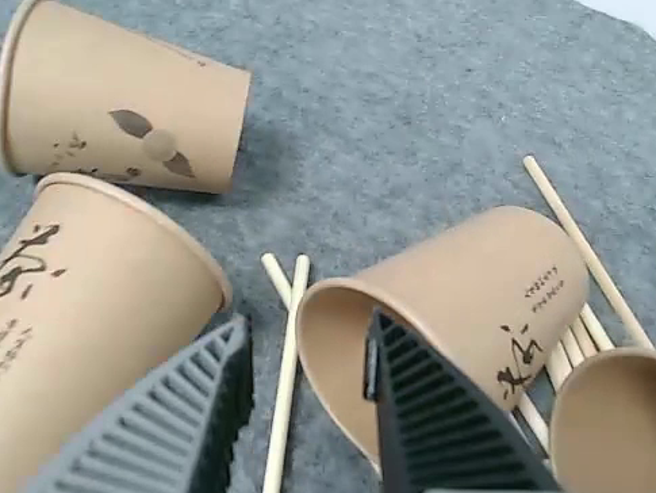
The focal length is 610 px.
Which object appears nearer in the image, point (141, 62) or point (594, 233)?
point (141, 62)

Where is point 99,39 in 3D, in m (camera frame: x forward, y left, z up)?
(0.207, 0.078, 0.071)

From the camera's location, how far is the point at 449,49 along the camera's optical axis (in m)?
0.347

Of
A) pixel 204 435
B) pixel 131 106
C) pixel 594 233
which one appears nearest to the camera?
pixel 204 435

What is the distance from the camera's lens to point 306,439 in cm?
20.3

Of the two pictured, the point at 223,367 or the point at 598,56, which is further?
the point at 598,56

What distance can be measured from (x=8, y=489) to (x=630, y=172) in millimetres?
315

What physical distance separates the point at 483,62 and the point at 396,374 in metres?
0.279

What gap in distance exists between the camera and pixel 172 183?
22.3 cm

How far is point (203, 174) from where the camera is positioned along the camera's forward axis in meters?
0.221

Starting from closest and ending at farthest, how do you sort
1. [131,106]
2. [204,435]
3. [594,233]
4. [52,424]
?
[204,435] < [52,424] < [131,106] < [594,233]

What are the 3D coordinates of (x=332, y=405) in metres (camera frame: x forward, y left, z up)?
(0.196, -0.001, -0.050)

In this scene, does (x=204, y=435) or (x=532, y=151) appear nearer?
(x=204, y=435)

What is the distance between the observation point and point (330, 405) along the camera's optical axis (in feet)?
0.643

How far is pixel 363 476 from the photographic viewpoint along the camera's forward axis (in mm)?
202

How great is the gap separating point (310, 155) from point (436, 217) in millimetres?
64

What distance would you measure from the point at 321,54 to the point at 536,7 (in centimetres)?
14.9

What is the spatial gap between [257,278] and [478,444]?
155 mm

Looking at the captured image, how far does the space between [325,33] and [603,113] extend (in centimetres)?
16.2

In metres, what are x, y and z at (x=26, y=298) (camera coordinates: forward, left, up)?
(0.151, 0.075, -0.013)

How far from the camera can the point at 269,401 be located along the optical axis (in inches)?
8.52

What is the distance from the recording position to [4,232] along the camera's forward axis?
223 mm

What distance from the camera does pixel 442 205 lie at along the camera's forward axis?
0.287 m
